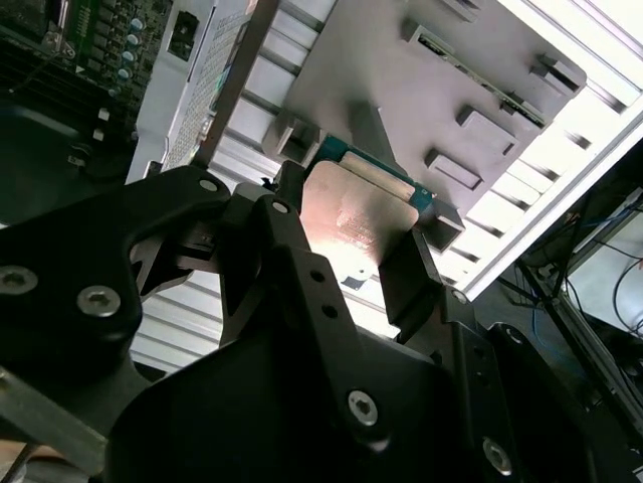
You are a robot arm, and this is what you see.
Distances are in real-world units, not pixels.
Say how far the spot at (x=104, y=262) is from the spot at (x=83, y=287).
0.007m
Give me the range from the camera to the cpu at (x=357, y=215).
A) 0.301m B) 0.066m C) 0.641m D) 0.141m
D) 0.141m
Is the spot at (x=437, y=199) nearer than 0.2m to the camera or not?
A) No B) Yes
A) No
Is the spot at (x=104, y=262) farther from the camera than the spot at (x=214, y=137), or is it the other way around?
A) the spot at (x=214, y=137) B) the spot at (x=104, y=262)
A) the spot at (x=214, y=137)
